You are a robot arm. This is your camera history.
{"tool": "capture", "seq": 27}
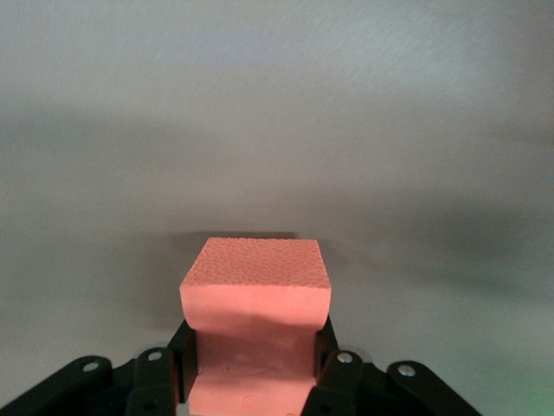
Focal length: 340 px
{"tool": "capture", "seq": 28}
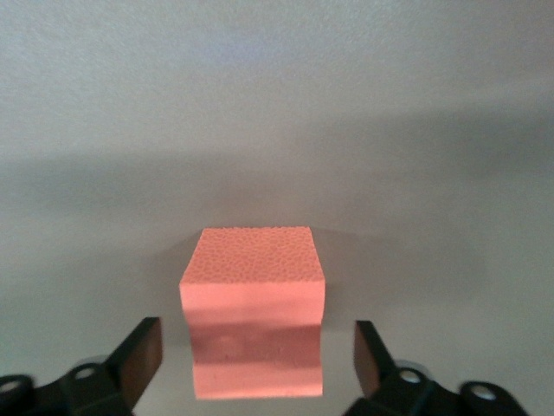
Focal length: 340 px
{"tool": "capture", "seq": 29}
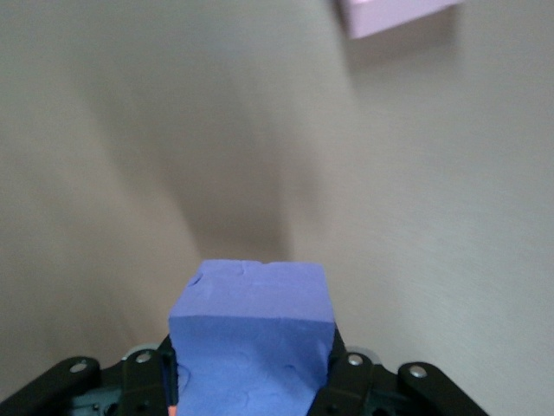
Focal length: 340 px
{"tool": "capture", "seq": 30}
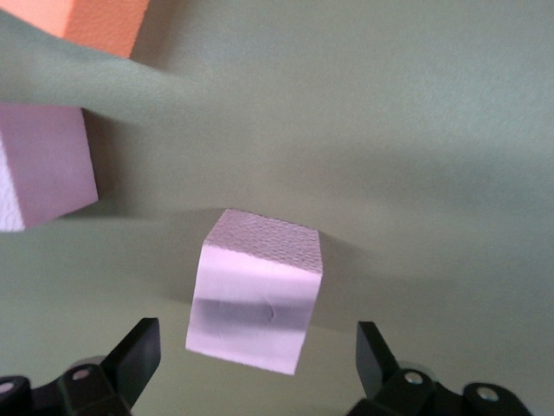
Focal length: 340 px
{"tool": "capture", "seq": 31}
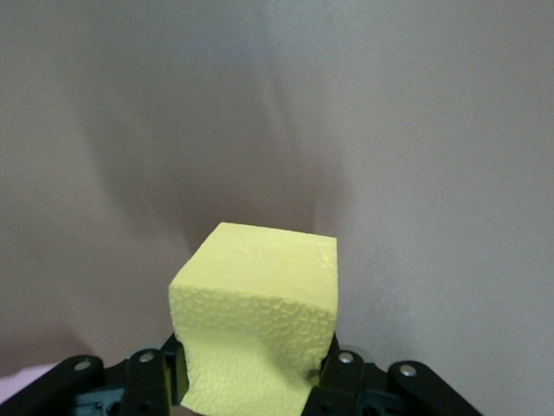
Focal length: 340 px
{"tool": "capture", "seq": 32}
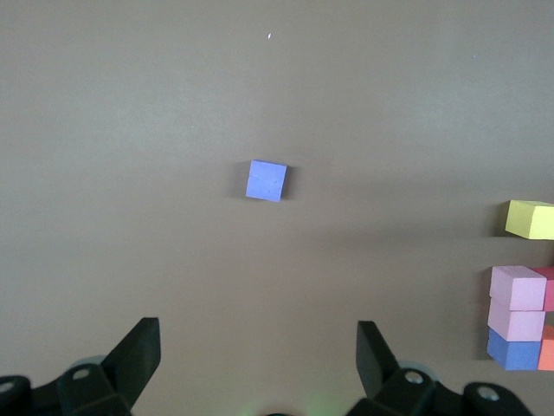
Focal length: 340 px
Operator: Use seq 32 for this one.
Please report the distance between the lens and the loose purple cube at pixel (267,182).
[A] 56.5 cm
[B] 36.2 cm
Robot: [A] 56.5 cm
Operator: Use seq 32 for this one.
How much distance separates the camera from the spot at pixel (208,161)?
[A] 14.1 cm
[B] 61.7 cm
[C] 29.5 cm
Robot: [B] 61.7 cm
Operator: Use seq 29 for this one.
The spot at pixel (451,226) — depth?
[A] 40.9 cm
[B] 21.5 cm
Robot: [B] 21.5 cm
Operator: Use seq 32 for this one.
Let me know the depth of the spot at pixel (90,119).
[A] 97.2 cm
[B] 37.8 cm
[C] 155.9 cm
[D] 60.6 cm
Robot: [D] 60.6 cm
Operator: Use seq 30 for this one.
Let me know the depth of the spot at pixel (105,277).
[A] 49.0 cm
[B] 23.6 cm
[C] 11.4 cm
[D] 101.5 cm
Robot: [B] 23.6 cm
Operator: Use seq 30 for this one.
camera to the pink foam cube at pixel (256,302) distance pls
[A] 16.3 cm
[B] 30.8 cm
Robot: [A] 16.3 cm
